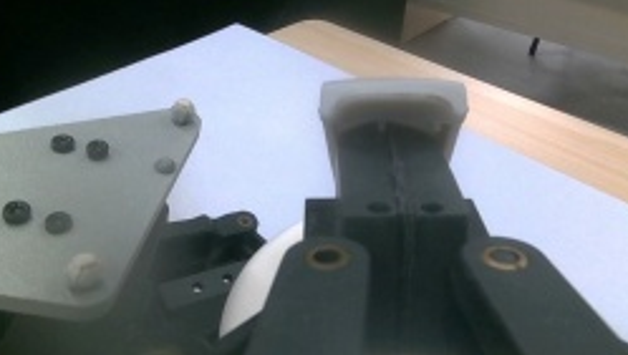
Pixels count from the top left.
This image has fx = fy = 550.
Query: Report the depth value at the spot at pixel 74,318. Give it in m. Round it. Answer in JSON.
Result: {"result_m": 0.09}
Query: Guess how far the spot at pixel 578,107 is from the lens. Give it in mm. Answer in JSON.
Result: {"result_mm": 1668}
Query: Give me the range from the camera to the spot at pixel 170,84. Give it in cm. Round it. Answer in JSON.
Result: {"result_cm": 45}
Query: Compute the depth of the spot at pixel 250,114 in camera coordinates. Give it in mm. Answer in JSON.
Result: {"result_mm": 411}
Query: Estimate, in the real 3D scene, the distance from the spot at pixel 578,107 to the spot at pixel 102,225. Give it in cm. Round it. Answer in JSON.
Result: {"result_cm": 181}
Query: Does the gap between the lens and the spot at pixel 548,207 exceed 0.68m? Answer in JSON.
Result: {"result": false}
